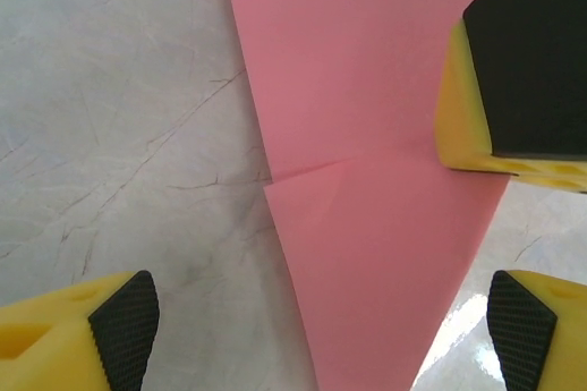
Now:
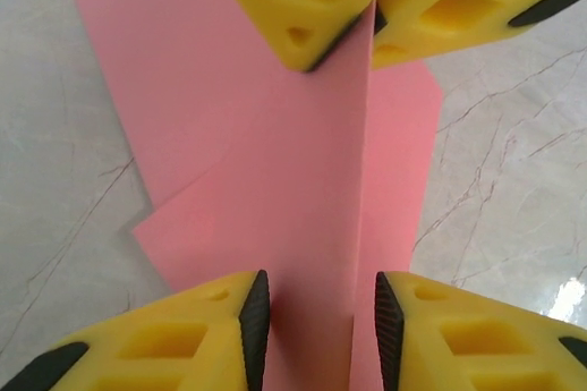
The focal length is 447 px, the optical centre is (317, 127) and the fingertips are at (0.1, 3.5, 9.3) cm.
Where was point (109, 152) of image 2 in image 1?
[219, 66]
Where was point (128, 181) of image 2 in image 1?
[231, 94]
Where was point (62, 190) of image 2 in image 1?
[181, 84]
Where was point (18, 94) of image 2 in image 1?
[158, 0]
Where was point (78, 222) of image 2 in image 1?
[189, 111]
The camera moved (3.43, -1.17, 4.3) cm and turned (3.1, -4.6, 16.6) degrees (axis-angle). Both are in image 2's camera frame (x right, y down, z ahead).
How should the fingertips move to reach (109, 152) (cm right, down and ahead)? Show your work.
Match in image 1: (219, 66)
Lens distortion: small
Corrected for the turn = (219, 66) rotated by (-3.1, 4.6, -16.6) degrees = (246, 116)
Shift in x = 246 - 109 = 137 px
Pixels from centre = 246 - 317 = -71 px
Depth = (focal length × move right - pixels from centre × move ahead) / shift = (447 × 3.43 - (-71) × 4.3) / 137 = (1533.21 - (-305.3)) / 137 = 1838.51 / 137 = 13.4 cm
Right of the camera = (x - centre x) × depth / focal length = (109 - 317) × 13.4 / 447 = -6.2 cm
Down from the camera = (y - centre y) × depth / focal length = (152 - 127) × 13.4 / 447 = 0.7 cm
Offset = (right, down, depth) - fingertips = (-6.2, 0.7, 13.4) - (0.1, 3.5, 9.3) = (-6.3, -2.8, 4.1) cm
If I closed now, would that point be between the fingertips? no
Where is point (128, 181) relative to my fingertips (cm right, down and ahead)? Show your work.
Match in image 1: (231, 94)
Lens distortion: small
Corrected for the turn = (231, 94) rotated by (-3.1, 4.6, -16.6) degrees = (265, 139)
Shift in x = 265 - 128 = 137 px
Pixels from centre = 265 - 317 = -52 px
Depth = (focal length × move right - pixels from centre × move ahead) / shift = (447 × 3.43 - (-52) × 4.3) / 137 = (1533.21 - (-223.6)) / 137 = 1756.81 / 137 = 12.8 cm
Right of the camera = (x - centre x) × depth / focal length = (128 - 317) × 12.8 / 447 = -5.4 cm
Down from the camera = (y - centre y) × depth / focal length = (181 - 127) × 12.8 / 447 = 1.5 cm
Offset = (right, down, depth) - fingertips = (-5.4, 1.5, 12.8) - (0.1, 3.5, 9.3) = (-5.5, -2.0, 3.5) cm
If I closed now, would that point be between the fingertips? no
